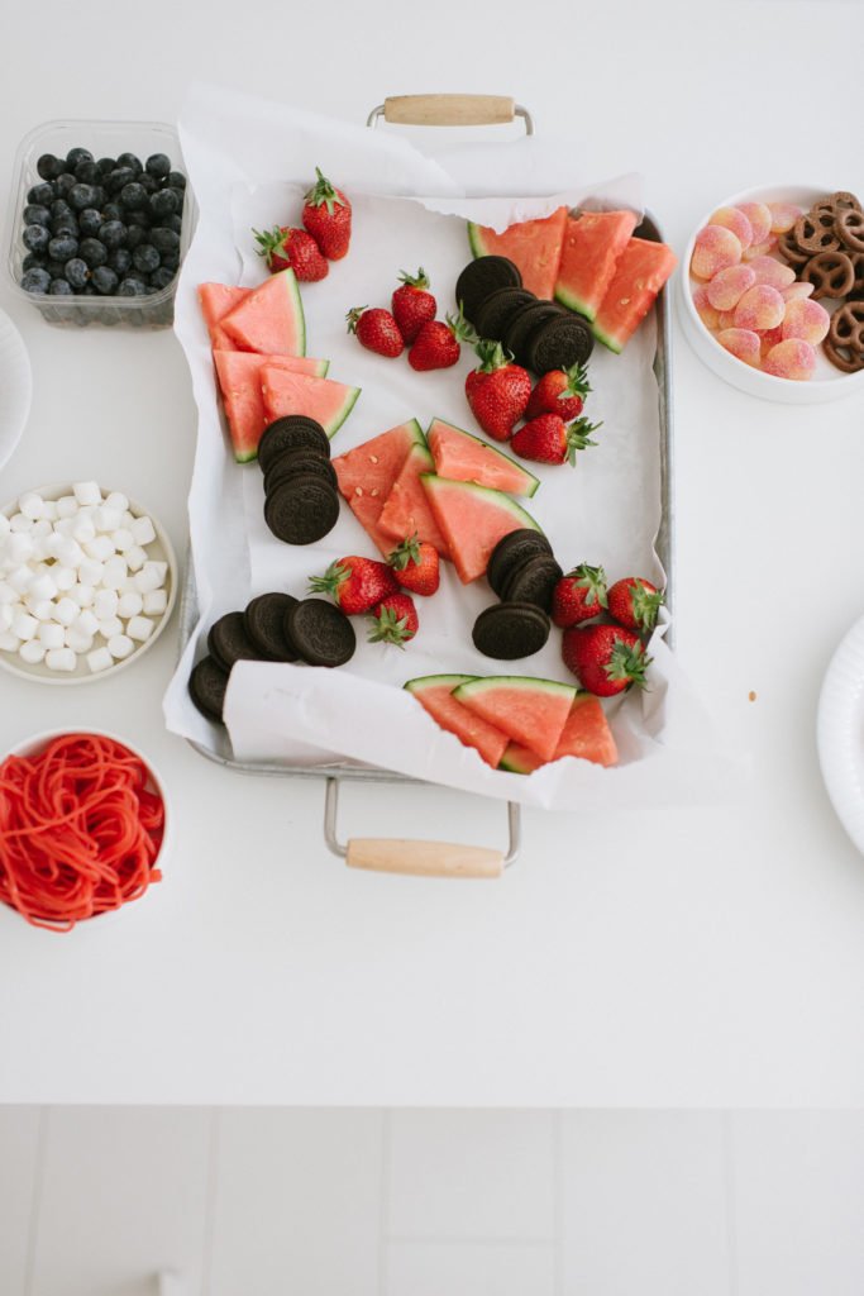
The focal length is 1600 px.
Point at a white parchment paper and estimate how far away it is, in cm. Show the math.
Pixel: (569, 501)
Opposite edges: (315, 118), (496, 792)
Size in the image = sqrt((496 - 315)^2 + (792 - 118)^2) = 698 px
True size ≈ 41.4 cm
Distance = focal length * true size / size in the image = 1600 * 41.4 / 698 = 94.9 cm
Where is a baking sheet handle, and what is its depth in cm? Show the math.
Pixel: (420, 851)
Opposite edges: (324, 838), (514, 858)
Size in the image = sqrt((514 - 324)^2 + (858 - 838)^2) = 191 px
True size ≈ 10.0 cm
Distance = focal length * true size / size in the image = 1600 * 10.0 / 191 = 83.8 cm
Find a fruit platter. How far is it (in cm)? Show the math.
Pixel: (425, 472)
Opposite edges: (363, 129), (487, 794)
Size in the image = sqrt((487 - 363)^2 + (794 - 129)^2) = 676 px
True size ≈ 39.6 cm
Distance = focal length * true size / size in the image = 1600 * 39.6 / 676 = 93.7 cm
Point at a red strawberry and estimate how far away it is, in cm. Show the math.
Pixel: (497, 390)
Opposite edges: (492, 342), (501, 439)
Size in the image = sqrt((501 - 492)^2 + (439 - 342)^2) = 97 px
True size ≈ 5.7 cm
Distance = focal length * true size / size in the image = 1600 * 5.7 / 97 = 94.0 cm
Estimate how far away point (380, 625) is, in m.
0.901
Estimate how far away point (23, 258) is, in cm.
95.5
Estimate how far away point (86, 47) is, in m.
1.036
